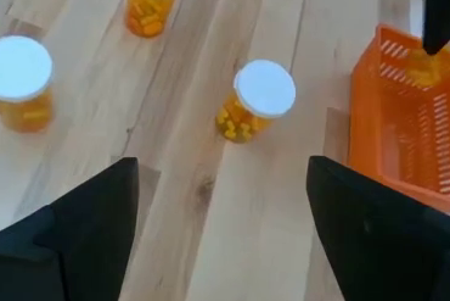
| the pill bottle at (259, 101) forward separation from the fingertips along the gripper's pointing direction | 7 inches |
| tool tip to the white cap at (13, 60) | 7 inches |
| the orange basket at (422, 128) forward distance from tips along the gripper's pointing direction | 10 inches |
| L/R of the orange basket at (422, 128) w.r.t. gripper | Right |
